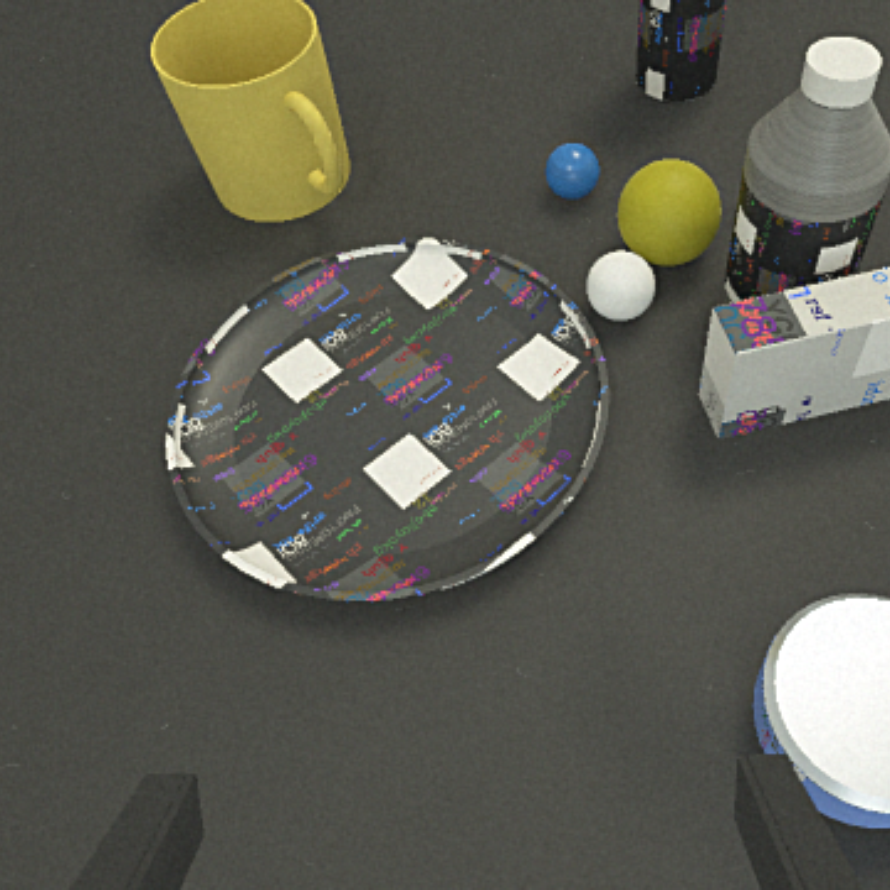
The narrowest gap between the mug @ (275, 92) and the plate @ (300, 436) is 3.7 cm.
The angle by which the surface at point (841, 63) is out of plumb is 90 deg.
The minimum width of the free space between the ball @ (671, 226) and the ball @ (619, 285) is 0.6 cm.
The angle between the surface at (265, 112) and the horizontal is 89 deg.
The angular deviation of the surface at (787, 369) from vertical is 0 deg.
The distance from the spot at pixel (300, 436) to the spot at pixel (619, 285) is 18.0 cm.
